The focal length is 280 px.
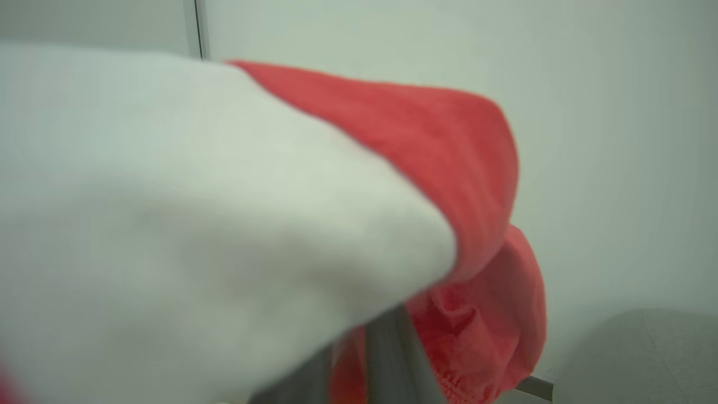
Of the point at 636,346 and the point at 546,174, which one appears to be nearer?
the point at 636,346

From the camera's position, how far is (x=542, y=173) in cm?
43.4

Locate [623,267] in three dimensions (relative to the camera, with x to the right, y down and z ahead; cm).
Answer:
(43.5, 7.6, 42.9)

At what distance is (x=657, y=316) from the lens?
0.360 meters

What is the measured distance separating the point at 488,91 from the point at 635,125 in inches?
8.18

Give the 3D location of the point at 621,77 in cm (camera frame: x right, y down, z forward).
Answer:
(35.6, -19.7, 35.0)

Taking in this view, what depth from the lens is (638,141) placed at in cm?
36.7

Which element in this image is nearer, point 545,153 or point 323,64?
point 545,153

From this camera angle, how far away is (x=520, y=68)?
0.397 meters

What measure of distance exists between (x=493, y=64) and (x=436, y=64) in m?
0.089

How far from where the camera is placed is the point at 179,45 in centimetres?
58.1

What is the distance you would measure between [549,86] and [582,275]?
1.055 feet

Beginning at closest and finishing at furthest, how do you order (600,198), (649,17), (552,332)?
(649,17) → (600,198) → (552,332)

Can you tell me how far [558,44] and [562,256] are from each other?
0.333 metres

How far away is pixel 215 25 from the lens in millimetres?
597

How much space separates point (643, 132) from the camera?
1.185ft

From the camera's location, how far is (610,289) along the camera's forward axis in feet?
1.474

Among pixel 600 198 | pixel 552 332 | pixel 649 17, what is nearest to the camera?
pixel 649 17

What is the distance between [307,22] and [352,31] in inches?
3.91

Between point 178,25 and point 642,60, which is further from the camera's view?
point 178,25

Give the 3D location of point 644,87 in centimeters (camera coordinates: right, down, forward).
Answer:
(38.3, -18.1, 34.3)

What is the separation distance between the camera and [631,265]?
423mm

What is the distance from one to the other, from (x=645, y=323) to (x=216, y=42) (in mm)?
960
